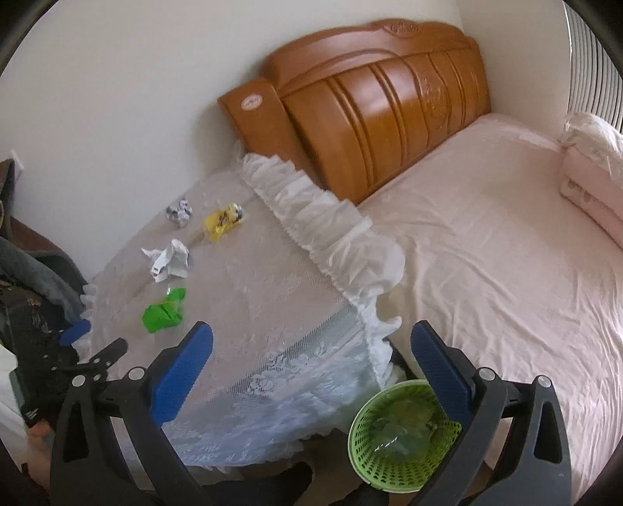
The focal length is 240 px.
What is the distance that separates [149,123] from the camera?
0.474 metres

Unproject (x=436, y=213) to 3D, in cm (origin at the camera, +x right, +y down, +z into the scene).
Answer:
(40.2, -13.8, 68.9)

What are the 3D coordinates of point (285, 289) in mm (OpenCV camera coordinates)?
(-33, 44, 318)

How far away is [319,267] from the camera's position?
0.319 metres

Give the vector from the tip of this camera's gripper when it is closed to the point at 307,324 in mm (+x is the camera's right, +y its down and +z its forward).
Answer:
(-6, 45, 152)

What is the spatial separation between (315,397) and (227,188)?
48.5 cm

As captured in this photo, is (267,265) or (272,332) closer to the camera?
(272,332)

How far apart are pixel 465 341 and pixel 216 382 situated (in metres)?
0.527

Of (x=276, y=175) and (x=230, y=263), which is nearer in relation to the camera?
(x=230, y=263)

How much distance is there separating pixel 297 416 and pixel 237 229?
0.390 m

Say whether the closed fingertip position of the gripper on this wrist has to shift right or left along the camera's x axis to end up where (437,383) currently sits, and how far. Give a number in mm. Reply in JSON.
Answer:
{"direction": "right", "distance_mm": 48}

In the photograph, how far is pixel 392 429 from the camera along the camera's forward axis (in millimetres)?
532

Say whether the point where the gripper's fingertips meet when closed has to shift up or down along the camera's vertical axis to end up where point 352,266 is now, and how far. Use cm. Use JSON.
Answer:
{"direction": "up", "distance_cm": 2.5}

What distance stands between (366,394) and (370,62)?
956mm

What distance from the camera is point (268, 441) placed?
0.450 meters

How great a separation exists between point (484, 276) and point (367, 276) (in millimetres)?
472

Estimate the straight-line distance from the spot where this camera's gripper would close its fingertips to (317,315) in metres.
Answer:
0.158

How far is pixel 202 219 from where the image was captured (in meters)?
0.494

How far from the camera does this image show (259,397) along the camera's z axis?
0.265 metres

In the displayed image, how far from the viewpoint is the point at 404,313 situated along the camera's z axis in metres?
0.566

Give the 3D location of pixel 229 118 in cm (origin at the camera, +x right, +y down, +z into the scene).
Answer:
(-21.7, -36.5, 53.4)

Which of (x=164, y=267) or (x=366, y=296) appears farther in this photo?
(x=164, y=267)

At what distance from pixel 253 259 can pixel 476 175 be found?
2.869ft

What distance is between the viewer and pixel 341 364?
32.5 cm

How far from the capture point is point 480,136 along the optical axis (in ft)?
2.801

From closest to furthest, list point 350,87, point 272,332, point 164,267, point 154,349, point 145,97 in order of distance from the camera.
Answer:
point 272,332 < point 154,349 < point 164,267 < point 145,97 < point 350,87

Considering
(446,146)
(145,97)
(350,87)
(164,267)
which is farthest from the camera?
(446,146)
